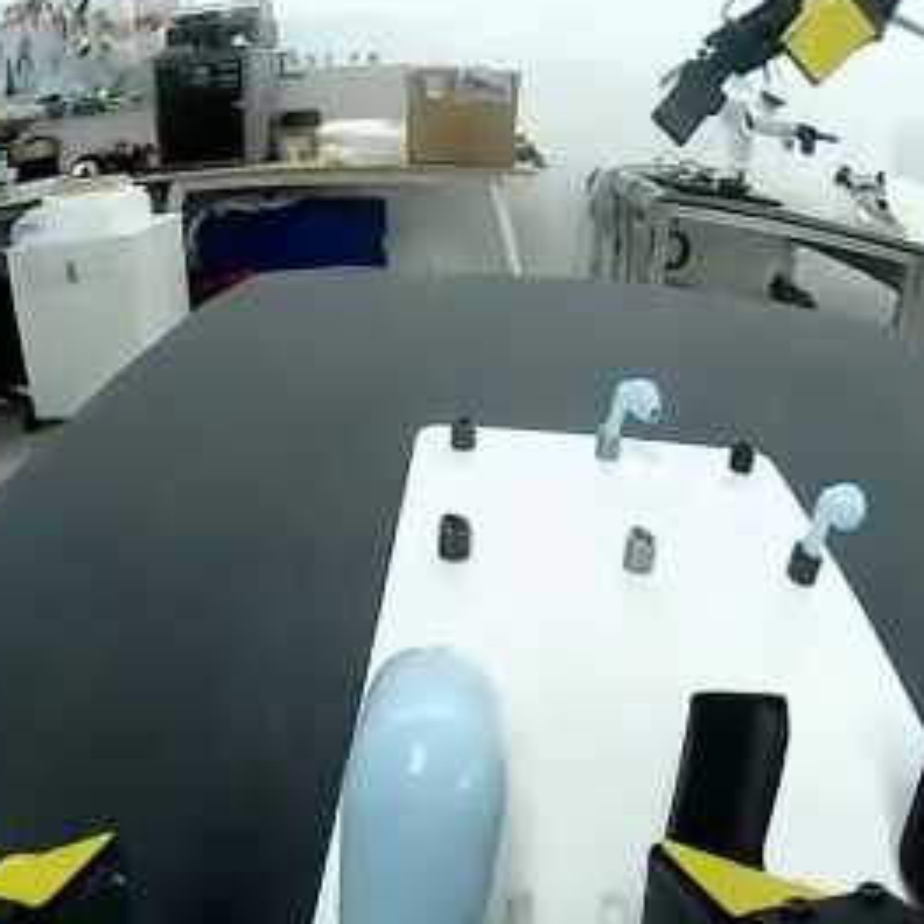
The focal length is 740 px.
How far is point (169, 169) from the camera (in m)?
2.313
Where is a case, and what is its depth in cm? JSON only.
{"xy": [421, 817], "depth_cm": 9.6}
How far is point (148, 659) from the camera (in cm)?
21.0
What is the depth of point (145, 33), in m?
2.351
